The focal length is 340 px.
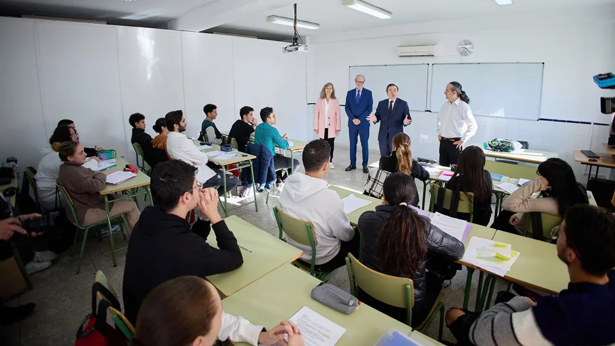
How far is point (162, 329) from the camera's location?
0.91 meters

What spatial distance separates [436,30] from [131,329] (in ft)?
22.4

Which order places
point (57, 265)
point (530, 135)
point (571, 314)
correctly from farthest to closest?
1. point (530, 135)
2. point (57, 265)
3. point (571, 314)

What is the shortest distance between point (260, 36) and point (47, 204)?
622cm

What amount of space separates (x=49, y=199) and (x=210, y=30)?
491cm

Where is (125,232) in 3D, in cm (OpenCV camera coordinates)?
(-205, 67, 383)

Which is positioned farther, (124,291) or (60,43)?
(60,43)

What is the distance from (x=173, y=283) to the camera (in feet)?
3.19

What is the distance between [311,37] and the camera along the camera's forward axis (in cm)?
862

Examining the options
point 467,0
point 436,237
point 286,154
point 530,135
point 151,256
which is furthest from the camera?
point 286,154

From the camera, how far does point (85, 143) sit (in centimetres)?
555

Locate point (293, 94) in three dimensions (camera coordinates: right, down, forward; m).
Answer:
(-0.34, -1.97, 8.52)

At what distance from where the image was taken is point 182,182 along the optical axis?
65.6 inches

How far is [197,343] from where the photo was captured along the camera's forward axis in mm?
956

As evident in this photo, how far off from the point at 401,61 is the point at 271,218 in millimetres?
4730

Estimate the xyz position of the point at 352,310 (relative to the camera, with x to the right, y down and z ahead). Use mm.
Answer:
(197, 601, 1485)

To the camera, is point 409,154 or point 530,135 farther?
point 530,135

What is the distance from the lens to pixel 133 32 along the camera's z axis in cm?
575

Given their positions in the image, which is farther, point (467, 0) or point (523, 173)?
point (467, 0)

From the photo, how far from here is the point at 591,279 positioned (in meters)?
1.23

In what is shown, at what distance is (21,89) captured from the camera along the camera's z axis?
4918mm

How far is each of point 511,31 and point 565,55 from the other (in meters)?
0.90

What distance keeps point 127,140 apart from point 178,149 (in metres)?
2.76
